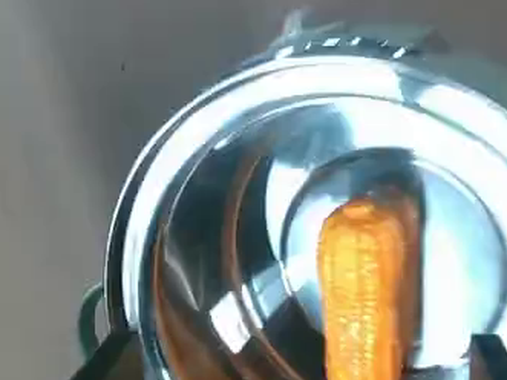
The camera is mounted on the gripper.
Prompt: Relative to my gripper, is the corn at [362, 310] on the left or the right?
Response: Hmm, right.

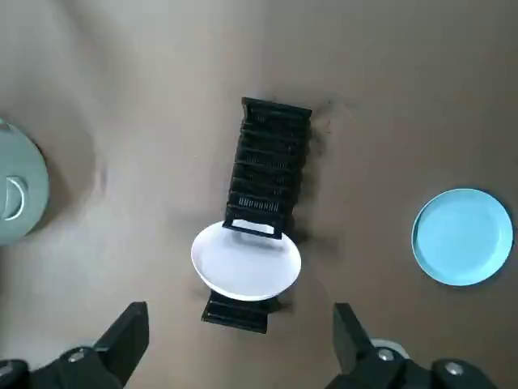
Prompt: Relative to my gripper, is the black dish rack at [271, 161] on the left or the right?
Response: Hmm, right.

